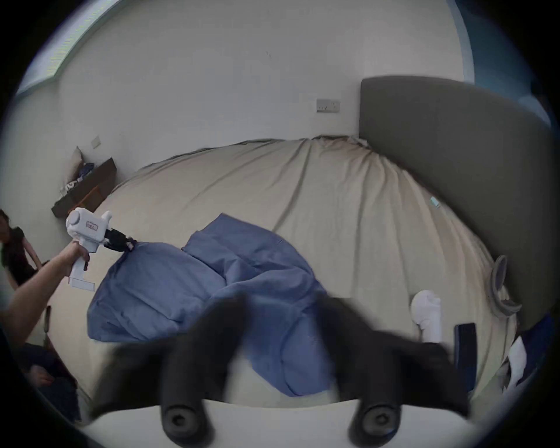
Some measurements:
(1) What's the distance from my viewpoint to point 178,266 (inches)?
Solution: approximately 13.4in
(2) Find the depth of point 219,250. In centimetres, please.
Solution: approximately 34.9cm
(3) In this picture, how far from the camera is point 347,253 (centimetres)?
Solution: approximately 33.6cm
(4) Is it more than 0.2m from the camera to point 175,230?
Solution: yes
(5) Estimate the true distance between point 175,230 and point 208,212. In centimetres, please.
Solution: approximately 12.2cm
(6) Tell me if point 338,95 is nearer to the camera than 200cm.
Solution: yes
